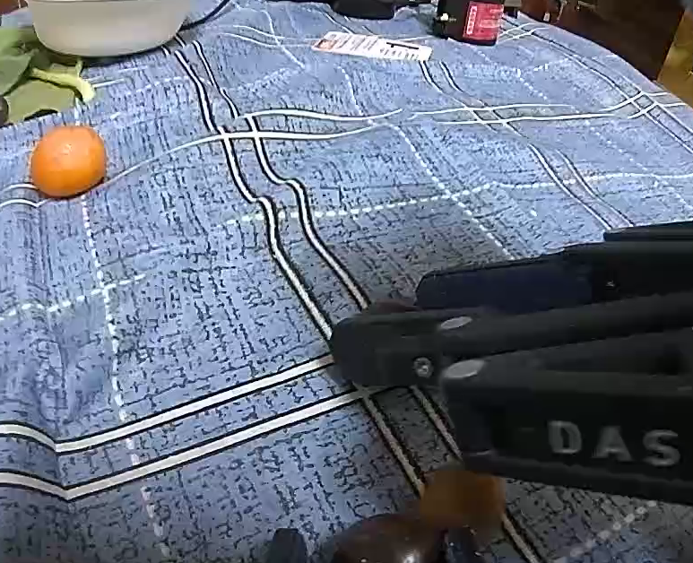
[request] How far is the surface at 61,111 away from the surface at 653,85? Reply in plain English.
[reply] Straight line: 44.8 centimeters.
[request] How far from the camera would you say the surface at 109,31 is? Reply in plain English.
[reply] Around 32.6 centimeters.
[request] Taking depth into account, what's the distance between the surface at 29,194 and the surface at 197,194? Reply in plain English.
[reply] Just about 8.3 centimeters.
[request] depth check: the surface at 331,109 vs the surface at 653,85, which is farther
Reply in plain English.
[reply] Looks like the surface at 653,85.
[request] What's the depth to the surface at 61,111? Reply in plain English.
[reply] 28.8 centimeters.
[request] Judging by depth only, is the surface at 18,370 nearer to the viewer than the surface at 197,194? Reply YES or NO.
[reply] YES.
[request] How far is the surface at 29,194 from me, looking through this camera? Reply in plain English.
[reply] The surface at 29,194 sits about 22.4 centimeters away.
